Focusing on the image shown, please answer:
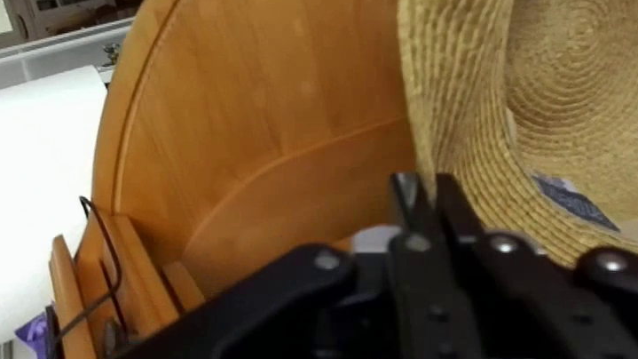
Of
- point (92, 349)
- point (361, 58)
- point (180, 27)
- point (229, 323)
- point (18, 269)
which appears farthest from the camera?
point (18, 269)

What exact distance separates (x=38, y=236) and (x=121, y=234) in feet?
0.904

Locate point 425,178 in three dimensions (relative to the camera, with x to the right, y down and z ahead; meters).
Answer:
(0.026, 0.000, 0.161)

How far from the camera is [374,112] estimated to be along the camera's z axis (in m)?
0.622

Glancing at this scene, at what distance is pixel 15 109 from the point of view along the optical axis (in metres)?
0.768

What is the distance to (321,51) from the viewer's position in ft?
1.917

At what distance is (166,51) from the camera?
52.6 centimetres

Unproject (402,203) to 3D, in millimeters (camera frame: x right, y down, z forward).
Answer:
(19, 6, 152)

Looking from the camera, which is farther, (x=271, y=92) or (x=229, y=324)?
(x=271, y=92)

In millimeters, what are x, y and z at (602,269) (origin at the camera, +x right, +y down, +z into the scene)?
(51, 16, 120)

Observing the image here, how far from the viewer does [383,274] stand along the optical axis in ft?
0.418

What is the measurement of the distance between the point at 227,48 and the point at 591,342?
0.487 meters

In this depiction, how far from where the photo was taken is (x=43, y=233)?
0.730m

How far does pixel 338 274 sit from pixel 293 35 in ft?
1.558

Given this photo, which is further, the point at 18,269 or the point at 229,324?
the point at 18,269

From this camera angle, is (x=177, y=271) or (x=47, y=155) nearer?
(x=177, y=271)

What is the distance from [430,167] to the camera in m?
0.165

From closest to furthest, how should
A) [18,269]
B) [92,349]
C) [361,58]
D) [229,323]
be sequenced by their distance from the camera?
[229,323]
[92,349]
[361,58]
[18,269]

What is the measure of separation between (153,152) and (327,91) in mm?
167

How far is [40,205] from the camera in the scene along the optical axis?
729mm

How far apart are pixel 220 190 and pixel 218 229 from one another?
0.035 metres

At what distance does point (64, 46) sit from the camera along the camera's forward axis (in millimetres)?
2844

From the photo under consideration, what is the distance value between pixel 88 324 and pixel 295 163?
0.773ft
